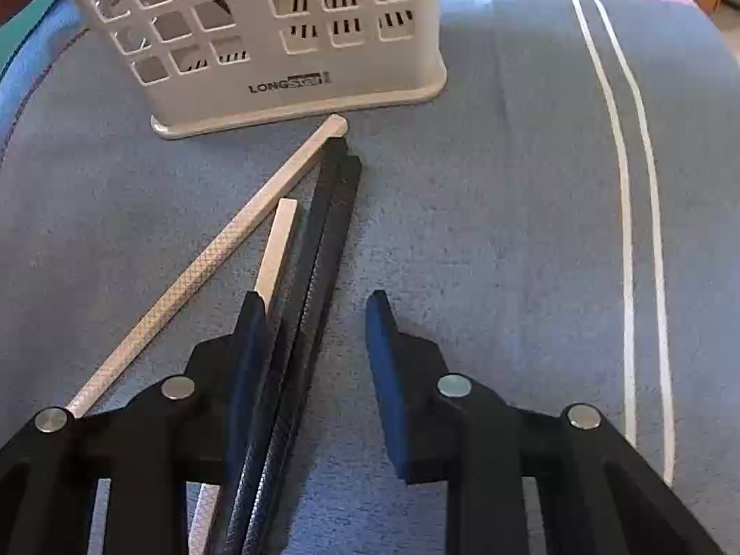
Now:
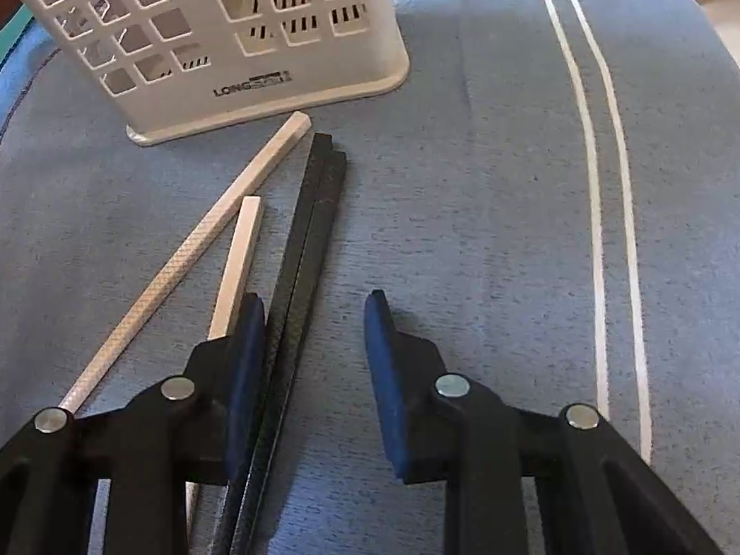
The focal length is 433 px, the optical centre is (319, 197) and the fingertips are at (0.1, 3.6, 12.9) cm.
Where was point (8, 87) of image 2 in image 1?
[26, 69]
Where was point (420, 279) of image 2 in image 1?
[457, 290]
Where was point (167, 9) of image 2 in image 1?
out of view
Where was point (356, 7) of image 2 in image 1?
[400, 13]
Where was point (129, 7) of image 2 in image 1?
out of view
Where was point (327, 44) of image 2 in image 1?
[371, 49]
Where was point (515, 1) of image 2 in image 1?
[550, 19]
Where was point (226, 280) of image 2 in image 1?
[260, 282]
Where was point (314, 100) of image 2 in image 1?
[353, 103]
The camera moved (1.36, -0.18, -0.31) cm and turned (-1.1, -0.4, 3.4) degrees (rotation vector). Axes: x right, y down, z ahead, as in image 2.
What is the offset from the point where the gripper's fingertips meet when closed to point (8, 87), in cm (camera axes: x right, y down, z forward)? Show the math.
Same point in image 1: (26, 69)
Lens distortion: too large to triangulate
Estimated depth ≈ 21.2 cm
Right of the camera ≈ -19.3 cm
Down from the camera ≈ -6.8 cm
From the fingertips = (right, down, depth) − fingertips = (-19.3, -6.8, 21.2) − (0.1, 3.6, 12.9) = (-19.4, -10.4, 8.3) cm
Between the fingers? no
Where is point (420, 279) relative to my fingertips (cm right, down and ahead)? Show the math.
Same point in image 1: (457, 290)
Lens distortion: too large to triangulate
Estimated depth ≈ 12.6 cm
Right of the camera ≈ 3.1 cm
Down from the camera ≈ 2.5 cm
From the fingertips = (right, down, depth) − fingertips = (3.1, 2.5, 12.6) − (0.1, 3.6, 12.9) = (3.0, -1.1, -0.3) cm
Between the fingers? maybe
